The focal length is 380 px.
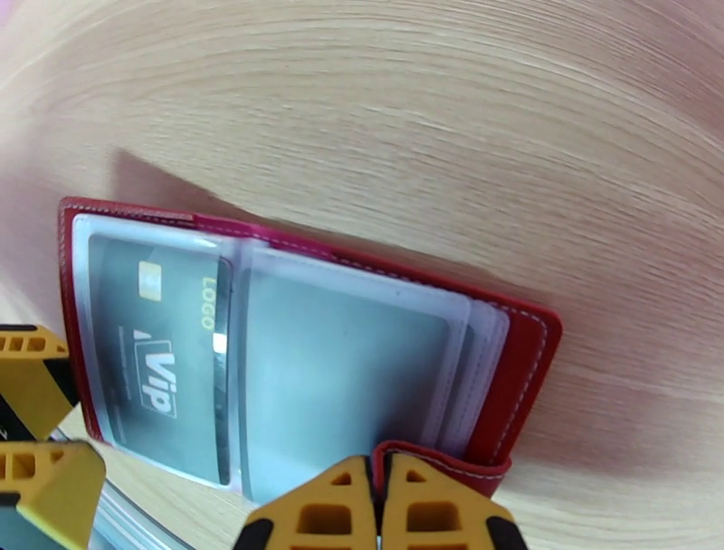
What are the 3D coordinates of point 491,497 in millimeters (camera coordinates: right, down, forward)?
(35, 64, 98)

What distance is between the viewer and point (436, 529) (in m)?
0.072

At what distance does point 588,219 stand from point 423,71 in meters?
0.051

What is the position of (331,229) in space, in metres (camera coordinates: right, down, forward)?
(-0.011, -0.014, 0.094)

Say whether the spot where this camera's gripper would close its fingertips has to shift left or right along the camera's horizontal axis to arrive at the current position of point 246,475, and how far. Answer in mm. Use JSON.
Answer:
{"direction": "left", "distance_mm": 46}

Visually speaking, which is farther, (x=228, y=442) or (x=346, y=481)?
(x=228, y=442)

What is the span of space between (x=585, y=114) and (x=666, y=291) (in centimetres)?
4.6

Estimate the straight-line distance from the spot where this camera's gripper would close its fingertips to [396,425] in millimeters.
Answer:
14

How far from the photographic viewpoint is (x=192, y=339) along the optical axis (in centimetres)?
9.9

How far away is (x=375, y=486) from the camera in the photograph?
7.5cm

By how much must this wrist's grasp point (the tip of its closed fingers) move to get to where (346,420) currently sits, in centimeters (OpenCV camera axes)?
(-1.0, -1.3, 0.6)

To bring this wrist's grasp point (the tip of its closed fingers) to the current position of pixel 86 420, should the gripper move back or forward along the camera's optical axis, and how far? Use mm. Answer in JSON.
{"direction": "forward", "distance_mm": 24}

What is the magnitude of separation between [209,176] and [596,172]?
10.3 cm

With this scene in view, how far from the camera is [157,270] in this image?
0.094 m

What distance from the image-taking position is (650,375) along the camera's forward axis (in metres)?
0.077

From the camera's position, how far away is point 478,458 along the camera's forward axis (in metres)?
0.091

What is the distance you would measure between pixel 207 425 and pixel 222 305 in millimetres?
44

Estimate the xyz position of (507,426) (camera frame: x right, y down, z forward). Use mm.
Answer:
(33, 36, 87)

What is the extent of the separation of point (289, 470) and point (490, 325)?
7.5 cm

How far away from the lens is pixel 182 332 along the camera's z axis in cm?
9.9

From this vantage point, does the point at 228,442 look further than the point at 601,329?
Yes

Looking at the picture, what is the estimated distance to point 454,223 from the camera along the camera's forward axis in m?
0.085

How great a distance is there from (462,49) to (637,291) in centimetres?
7.0

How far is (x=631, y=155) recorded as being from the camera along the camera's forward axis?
6.8cm
